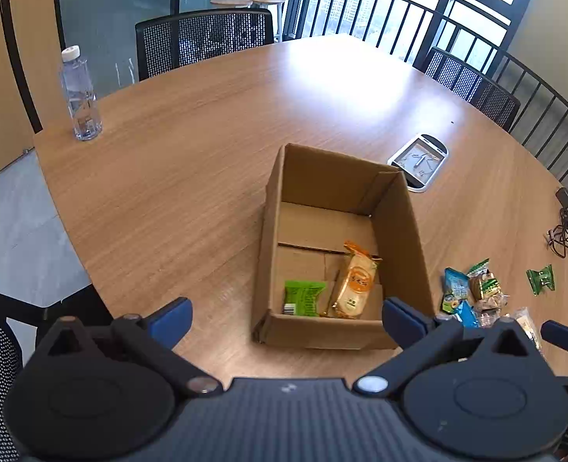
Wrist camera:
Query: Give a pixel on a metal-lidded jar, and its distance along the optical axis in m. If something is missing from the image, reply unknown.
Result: unknown
Query: depth from camera for the box at (402,243)
Use m. If something is missing from the image, reply unknown.
Result: 0.311
Query: What distance is the spot at pixel (216,259) from the camera at in m?
Result: 0.337
